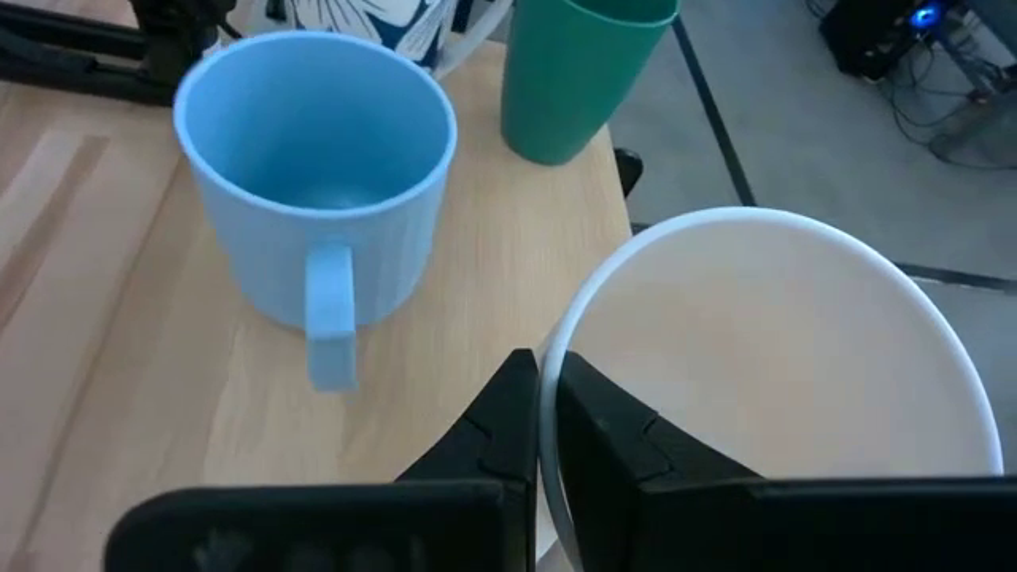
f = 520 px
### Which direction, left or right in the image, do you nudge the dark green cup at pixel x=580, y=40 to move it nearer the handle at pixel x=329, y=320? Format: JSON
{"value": "left"}

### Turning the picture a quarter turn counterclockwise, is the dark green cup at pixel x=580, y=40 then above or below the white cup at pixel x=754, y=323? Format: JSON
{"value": "below"}

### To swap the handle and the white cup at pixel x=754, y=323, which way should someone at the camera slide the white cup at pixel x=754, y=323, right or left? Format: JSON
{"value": "left"}

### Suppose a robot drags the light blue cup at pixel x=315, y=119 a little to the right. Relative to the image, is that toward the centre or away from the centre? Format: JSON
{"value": "toward the centre"}

